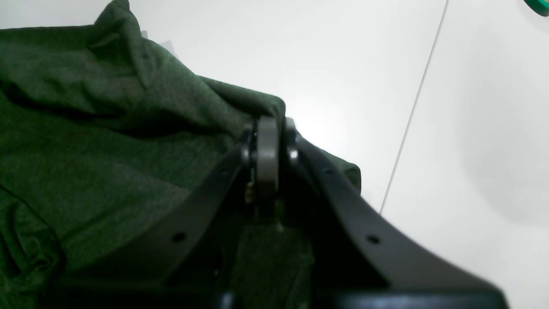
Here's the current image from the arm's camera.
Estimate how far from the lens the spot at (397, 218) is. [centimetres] 18.4 cm
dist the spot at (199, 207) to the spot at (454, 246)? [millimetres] 203 mm
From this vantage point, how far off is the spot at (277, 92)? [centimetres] 20.0 cm
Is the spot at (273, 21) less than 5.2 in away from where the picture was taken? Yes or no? No
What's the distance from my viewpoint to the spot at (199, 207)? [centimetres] 6.7 cm
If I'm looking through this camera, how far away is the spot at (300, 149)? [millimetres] 97 mm
